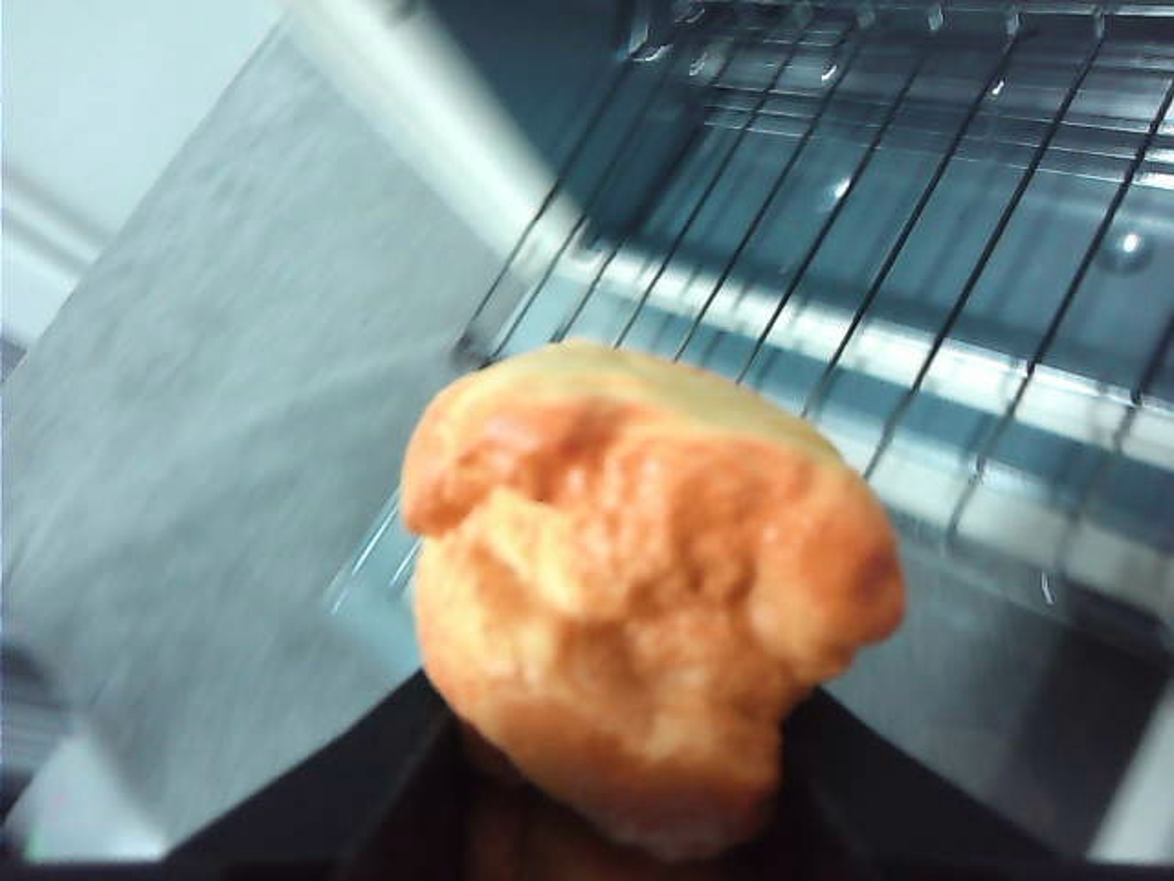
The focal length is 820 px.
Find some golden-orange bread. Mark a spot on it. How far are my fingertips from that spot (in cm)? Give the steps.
Where the fingertips would meet: pixel (608, 636), depth ≈ 12.3 cm
Golden-orange bread: pixel (653, 558), depth ≈ 7.6 cm
Forward = object depth − fingertip depth = 7.6 − 12.3 = -4.7 cm
Right of the fingertips ≈ 0.4 cm
Down from the fingertips ≈ -1.9 cm
Straight-line distance = √(forward² + right² + down²) = √((-4.7)² + 0.4² + (-1.9)²) = 5.1 cm
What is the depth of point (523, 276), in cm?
42.3
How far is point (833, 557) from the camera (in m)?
0.077
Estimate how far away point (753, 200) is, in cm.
32.9
